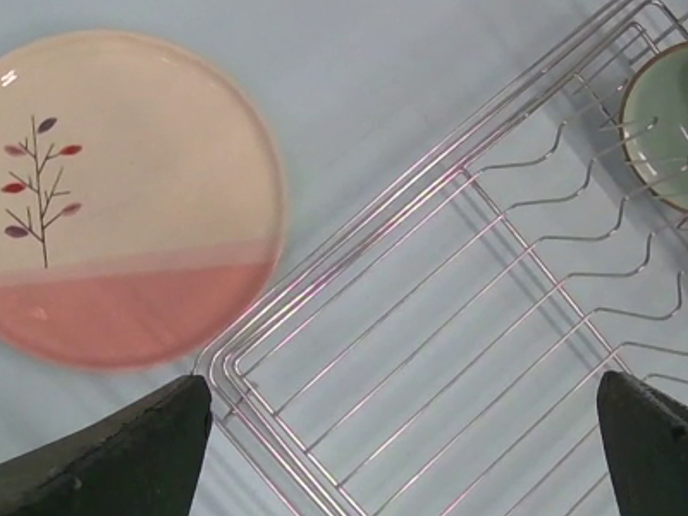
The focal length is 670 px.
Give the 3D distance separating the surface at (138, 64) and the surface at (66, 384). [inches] 8.0
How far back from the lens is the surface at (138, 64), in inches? 17.5
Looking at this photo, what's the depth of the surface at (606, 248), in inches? 18.5
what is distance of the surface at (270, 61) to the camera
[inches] 18.1
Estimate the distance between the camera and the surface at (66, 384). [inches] 16.5
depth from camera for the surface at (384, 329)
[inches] 17.6
